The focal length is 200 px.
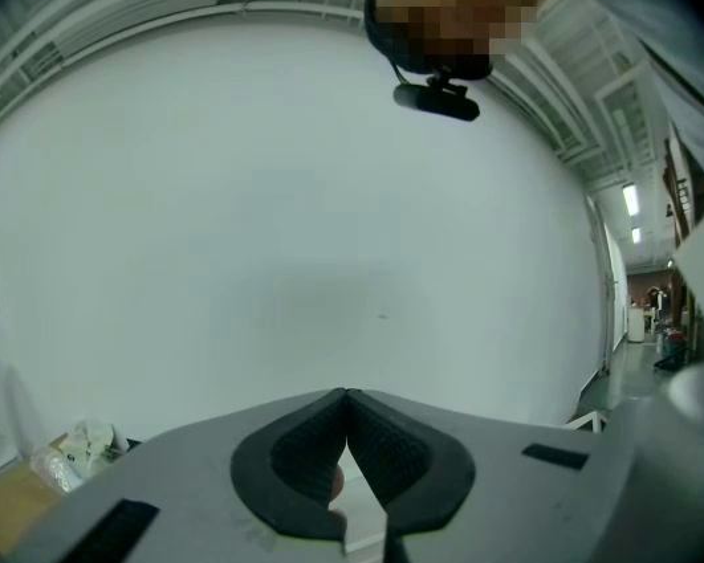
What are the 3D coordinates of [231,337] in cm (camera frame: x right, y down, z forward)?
(-26.5, 12.1, 38.5)

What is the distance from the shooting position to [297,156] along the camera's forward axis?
18.59 inches

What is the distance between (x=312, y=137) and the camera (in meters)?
0.492

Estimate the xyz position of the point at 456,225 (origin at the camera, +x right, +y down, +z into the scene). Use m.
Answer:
(0.327, -0.176, 0.587)

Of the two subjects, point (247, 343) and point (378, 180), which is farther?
point (378, 180)

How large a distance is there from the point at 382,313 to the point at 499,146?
39.67 inches

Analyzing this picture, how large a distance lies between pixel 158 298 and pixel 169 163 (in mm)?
366

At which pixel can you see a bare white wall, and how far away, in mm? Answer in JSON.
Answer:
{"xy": [310, 208], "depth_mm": 465}

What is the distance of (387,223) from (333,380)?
0.419m

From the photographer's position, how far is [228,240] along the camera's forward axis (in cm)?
40.5

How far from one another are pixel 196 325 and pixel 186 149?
47.9 centimetres

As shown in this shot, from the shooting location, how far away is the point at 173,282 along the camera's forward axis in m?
0.358

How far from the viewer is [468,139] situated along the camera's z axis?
688 mm

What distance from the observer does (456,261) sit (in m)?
0.568

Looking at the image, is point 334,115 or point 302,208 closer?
point 302,208

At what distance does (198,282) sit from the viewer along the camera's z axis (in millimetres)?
376

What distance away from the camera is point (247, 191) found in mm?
427

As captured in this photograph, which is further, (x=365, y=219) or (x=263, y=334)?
(x=365, y=219)
